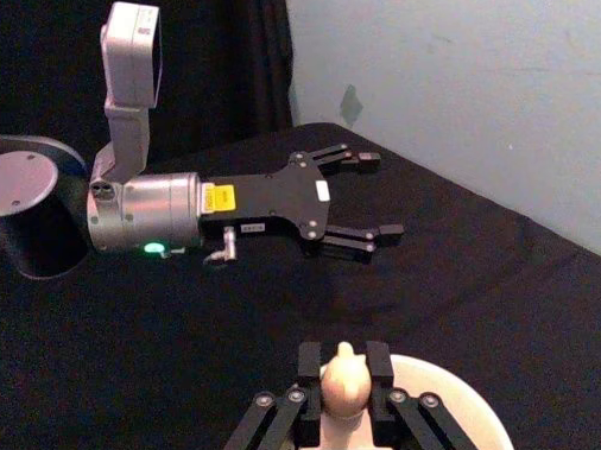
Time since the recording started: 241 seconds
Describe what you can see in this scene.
A silver robot arm with an open black gripper reaches in from the left over a surface covered in black cloth. In the foreground, another pair of black gripper fingers is closed around a pale, rounded knob above a round white object. Dark fabric hangs at the back left, and a plain pale wall is on the right.
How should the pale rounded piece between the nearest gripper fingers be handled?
Keep a steady, gentle grip on both sides of it and lift slowly so it doesn't slip.
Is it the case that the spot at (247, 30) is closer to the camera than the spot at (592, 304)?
no
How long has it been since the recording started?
It has been 241 seconds since the recording started.
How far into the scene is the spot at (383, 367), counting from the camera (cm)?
14.6
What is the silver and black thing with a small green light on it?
A robot arm with a gripper
